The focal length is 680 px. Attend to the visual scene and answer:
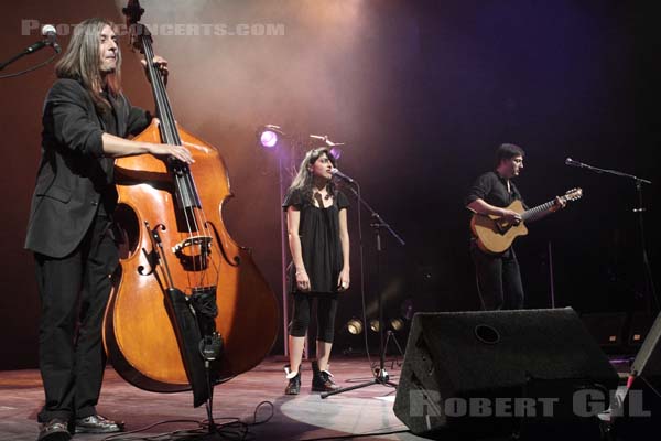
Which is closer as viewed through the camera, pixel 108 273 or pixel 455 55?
pixel 108 273

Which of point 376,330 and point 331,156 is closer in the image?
point 331,156

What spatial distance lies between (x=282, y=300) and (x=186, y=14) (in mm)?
3065

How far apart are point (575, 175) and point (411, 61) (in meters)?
2.15

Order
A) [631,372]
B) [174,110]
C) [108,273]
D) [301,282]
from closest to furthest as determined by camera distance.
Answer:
[631,372] → [108,273] → [301,282] → [174,110]

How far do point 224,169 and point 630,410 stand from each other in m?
1.83

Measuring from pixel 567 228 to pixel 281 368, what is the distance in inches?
139

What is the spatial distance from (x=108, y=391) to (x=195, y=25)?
3819 millimetres

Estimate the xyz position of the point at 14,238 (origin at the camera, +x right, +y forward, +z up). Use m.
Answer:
(-2.80, 6.05, -0.16)

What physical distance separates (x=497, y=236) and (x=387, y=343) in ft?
6.57

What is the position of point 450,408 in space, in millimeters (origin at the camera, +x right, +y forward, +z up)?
(382, 2180, -600)

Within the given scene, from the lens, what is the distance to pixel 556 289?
7.33 meters

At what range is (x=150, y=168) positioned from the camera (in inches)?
107

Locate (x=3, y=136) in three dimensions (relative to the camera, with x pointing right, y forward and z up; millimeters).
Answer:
(-2873, 6004, 741)

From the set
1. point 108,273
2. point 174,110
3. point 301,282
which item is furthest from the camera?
point 174,110

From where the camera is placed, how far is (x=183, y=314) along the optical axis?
7.77 feet

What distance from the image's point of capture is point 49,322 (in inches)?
102

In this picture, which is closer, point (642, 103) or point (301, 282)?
point (301, 282)

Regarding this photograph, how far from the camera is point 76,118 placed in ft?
8.45

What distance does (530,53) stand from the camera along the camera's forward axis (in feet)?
23.5

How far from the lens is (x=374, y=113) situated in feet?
24.9

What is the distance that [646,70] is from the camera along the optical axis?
6.77m

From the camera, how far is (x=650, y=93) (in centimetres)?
676
